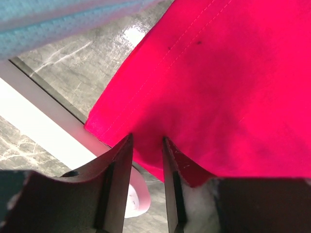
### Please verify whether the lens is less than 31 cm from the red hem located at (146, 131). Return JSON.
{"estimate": true}

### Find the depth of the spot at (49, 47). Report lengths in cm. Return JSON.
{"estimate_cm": 12.9}

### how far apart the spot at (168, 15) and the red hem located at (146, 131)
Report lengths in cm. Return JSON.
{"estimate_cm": 8.1}

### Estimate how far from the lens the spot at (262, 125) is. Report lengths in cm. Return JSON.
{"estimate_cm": 12.9}

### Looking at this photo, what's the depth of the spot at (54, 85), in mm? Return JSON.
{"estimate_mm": 145}

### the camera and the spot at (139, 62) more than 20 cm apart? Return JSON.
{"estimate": false}

